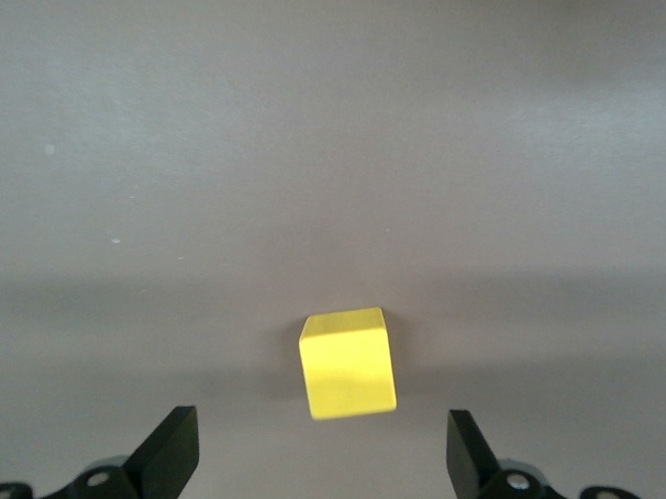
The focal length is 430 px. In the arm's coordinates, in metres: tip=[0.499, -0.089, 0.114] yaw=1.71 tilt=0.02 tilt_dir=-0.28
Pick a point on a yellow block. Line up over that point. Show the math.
Yellow block: at (346, 363)
Going straight down, the gripper lands at: (334, 353)
Error right in the picture ≈ 0.006 m
Error up in the picture ≈ -0.006 m
Picture right, in the arm's axes = (cos(yaw), sin(yaw)) = (cos(1.71), sin(1.71)) = (-0.139, 0.990)
Picture up, in the arm's axes = (-sin(yaw), cos(yaw)) = (-0.990, -0.139)
Move = error right * picture right + error up * picture up = 0.006 * (-0.139, 0.990) + (-0.006) * (-0.990, -0.139) = (0.005, 0.007) m
Goal = tip + move = (0.499, -0.089) + (0.005, 0.007) = (0.504, -0.082) m
Length of the move = sqrt(0.005^2 + 0.007^2) = 0.009 m
Lined up already (within 0.02 m)? 0.009 < 0.02, so yes
